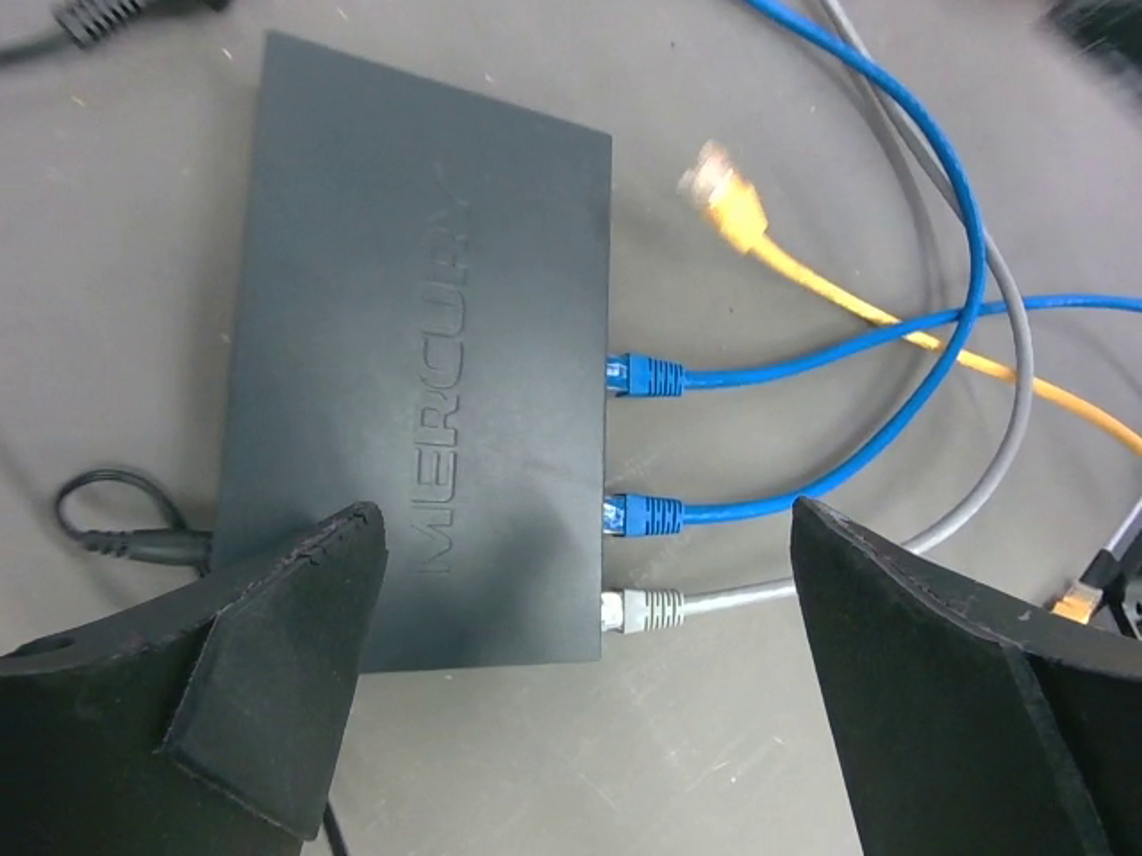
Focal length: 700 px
Physically, the dark grey box located at <418, 373> is about 15.6 centimeters in length.
To grasp the dark grey box located at <418, 373>, the gripper must open about 9.8 centimeters.
The range from the camera to the dark grey box located at <418, 373> is 18.0 centimeters.
